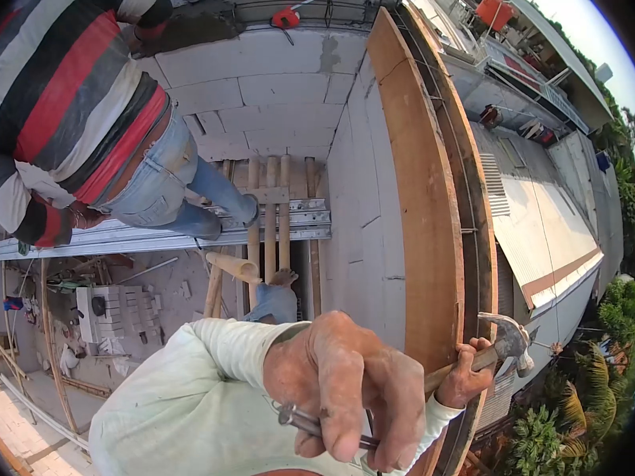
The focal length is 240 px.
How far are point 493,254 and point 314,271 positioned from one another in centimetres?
120.0

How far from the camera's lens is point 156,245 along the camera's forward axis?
1.391 m

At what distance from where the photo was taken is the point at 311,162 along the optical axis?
1580 mm

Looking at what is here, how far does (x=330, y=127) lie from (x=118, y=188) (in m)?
1.061

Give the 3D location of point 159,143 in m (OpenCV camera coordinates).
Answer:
(-0.390, -0.239, 0.480)

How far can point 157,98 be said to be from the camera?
1.385 feet

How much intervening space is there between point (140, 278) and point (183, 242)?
215.9 cm

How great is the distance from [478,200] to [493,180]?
5.211 meters

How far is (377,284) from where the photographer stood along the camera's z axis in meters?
0.733

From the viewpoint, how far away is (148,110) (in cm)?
40.9

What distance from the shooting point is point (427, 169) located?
1.365 feet

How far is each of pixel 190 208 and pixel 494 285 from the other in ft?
3.694

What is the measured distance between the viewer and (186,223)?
1.007 meters

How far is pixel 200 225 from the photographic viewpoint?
1.115 m

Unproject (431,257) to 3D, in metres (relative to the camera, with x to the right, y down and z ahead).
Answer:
(0.211, 0.035, 0.416)

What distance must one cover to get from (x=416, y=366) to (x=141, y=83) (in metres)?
0.655

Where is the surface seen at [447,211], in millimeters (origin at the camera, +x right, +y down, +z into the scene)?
(217, -44, 363)

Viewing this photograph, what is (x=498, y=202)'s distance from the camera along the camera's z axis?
14.112ft
